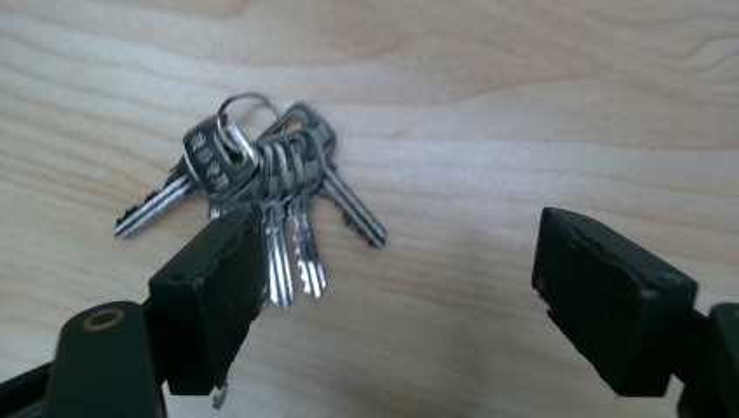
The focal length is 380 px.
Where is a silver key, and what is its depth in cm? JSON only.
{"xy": [213, 169], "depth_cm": 11.4}
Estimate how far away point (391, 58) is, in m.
0.12
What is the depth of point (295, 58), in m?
0.12
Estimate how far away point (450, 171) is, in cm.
12.2
